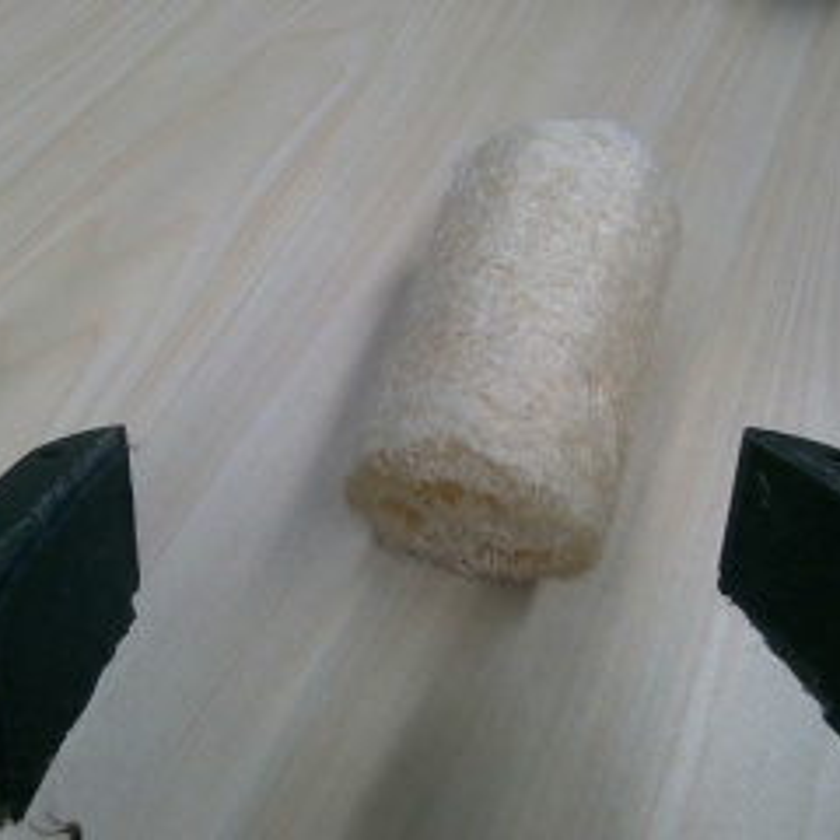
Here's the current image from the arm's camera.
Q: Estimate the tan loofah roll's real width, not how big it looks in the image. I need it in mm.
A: approx. 42 mm
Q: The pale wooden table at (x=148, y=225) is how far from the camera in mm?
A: approx. 203 mm
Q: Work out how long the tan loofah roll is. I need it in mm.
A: approx. 90 mm
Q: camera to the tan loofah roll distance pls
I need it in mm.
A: approx. 123 mm
